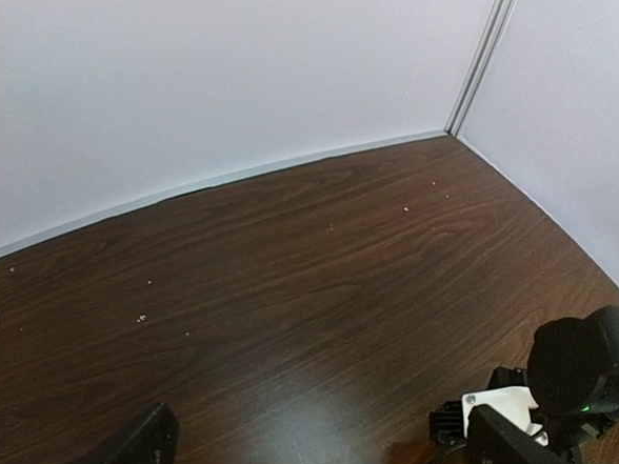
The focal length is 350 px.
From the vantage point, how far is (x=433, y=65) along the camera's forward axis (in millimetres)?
651

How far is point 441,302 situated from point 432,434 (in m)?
0.232

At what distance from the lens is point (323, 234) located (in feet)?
1.584

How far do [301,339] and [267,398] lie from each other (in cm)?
7.6

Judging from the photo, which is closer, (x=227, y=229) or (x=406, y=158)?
(x=227, y=229)

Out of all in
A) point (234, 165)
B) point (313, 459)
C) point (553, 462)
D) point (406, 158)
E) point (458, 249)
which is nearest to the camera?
point (553, 462)

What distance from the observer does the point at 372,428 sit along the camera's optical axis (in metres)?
0.306

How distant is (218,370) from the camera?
326 millimetres

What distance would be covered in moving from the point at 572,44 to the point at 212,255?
2.554ft

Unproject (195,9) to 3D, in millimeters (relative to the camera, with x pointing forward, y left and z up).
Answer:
(361, 140, 272)

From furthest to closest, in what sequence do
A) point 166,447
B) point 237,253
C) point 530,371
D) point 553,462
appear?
point 237,253 > point 530,371 > point 166,447 > point 553,462

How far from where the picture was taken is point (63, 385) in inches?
10.95

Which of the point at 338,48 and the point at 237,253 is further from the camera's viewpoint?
the point at 338,48

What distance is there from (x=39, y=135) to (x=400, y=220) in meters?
0.519

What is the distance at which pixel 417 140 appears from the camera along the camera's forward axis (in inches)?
28.63

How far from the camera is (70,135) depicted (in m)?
0.369

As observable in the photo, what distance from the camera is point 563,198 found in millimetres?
635

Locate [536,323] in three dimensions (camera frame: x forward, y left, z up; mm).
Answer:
(426, -326, -129)

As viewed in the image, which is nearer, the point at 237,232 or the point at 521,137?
the point at 237,232

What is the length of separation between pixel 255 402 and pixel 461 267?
34.0cm

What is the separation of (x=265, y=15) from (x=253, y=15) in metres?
0.019

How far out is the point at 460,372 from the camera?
0.361m

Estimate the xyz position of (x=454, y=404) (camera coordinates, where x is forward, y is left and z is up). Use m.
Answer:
(0.236, -0.112, -0.133)
